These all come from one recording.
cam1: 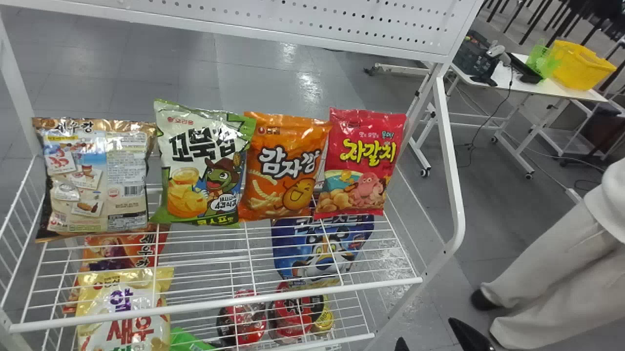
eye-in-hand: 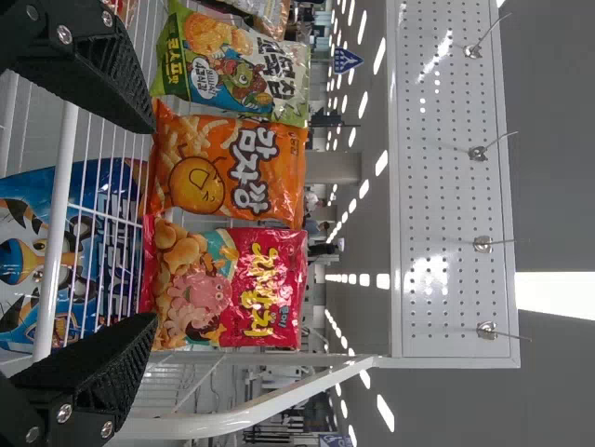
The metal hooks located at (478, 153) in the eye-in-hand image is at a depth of 58.3 cm.
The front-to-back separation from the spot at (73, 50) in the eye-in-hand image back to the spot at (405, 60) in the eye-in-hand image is 48.7 cm.
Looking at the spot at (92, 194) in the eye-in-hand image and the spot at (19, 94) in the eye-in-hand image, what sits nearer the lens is the spot at (92, 194) in the eye-in-hand image.
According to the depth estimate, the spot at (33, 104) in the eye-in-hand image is 62.0 cm from the camera.
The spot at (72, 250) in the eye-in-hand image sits 48.4 cm from the camera.
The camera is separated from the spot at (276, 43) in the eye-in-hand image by 54.5 cm.
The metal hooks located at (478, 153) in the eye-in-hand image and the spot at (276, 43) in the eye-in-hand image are 35.9 cm apart.
